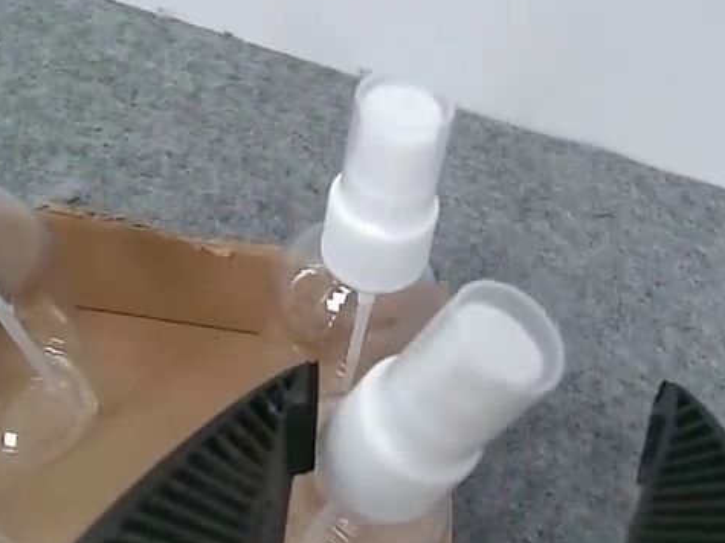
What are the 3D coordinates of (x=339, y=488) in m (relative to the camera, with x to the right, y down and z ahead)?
(-0.004, 0.041, 0.131)

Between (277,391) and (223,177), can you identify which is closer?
(277,391)

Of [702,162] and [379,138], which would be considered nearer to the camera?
[379,138]

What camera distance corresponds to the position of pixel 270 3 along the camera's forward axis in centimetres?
32.4

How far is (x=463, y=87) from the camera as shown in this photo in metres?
0.34

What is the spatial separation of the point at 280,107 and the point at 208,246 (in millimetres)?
127

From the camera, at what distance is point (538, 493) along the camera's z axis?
244 mm

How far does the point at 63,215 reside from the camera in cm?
21.5

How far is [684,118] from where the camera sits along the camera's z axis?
323 millimetres

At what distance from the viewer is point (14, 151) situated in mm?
286

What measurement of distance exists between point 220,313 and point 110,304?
37 mm

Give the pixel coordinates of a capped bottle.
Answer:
(423, 429)

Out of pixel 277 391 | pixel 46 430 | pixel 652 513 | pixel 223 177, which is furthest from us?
pixel 223 177

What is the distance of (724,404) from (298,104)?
23.0 cm

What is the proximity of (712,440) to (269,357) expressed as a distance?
0.586 ft

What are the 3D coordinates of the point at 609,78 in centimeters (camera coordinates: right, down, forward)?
(11.6, -9.1, 31.5)

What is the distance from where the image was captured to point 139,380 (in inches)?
9.58

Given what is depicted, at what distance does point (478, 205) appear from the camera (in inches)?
12.39
